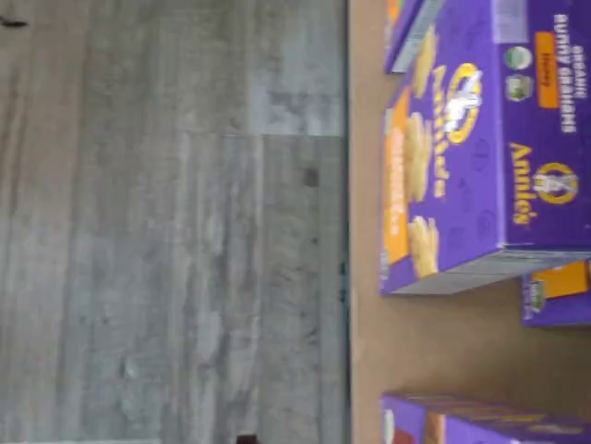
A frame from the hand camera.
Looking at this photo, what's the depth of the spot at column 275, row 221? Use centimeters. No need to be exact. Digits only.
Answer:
47
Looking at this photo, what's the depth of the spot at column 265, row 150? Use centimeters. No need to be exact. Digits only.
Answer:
48
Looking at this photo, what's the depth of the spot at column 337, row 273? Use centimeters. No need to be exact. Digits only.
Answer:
47
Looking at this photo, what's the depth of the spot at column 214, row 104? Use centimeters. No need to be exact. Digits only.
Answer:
49
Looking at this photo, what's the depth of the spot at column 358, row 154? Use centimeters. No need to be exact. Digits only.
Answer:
42
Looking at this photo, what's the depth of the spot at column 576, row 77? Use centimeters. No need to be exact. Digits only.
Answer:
22
